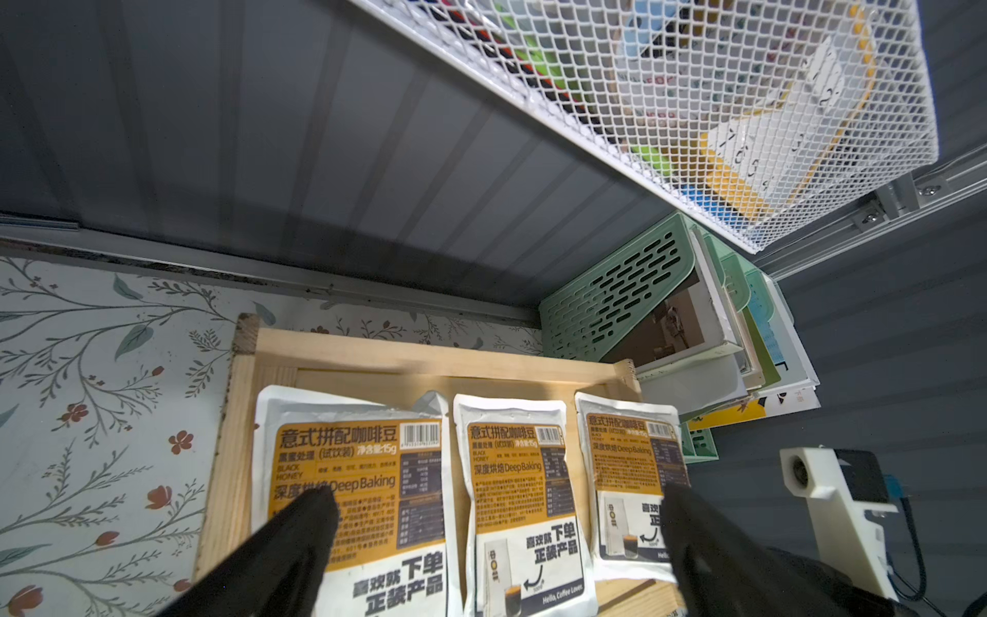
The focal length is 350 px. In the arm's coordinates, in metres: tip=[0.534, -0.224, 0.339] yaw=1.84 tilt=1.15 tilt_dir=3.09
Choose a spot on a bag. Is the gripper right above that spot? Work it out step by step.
Bag: pixel (371, 451)
Spot straight below the gripper: (383, 522)
Offset right in the image ≈ -0.012 m
Offset up in the image ≈ 0.026 m
Image right, in the arm's axes = (cos(yaw), sin(yaw)) = (cos(1.84), sin(1.84)) = (-0.266, 0.964)
Image up, in the arm's axes = (-sin(yaw), cos(yaw)) = (-0.964, -0.266)
Move = offset right · image right + offset up · image up = -0.012 · (-0.266, 0.964) + 0.026 · (-0.964, -0.266) = (-0.022, -0.018) m
Goal = tip + move = (0.534, -0.224) + (-0.022, -0.018) = (0.512, -0.242) m
Distance to move = √((-0.022)² + (-0.018)²) = 0.028 m
Lined up (within 0.02 m)? 0.028 ≥ 0.02, so no
